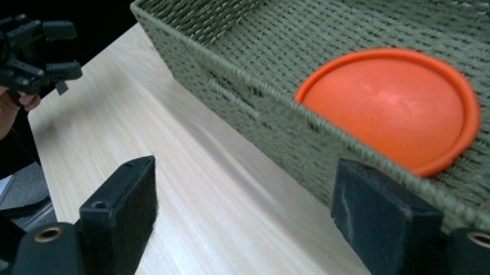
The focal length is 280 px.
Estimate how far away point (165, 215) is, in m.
0.311
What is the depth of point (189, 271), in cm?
26.8
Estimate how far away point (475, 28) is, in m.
0.281
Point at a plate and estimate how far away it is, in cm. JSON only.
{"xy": [395, 97], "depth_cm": 25.6}
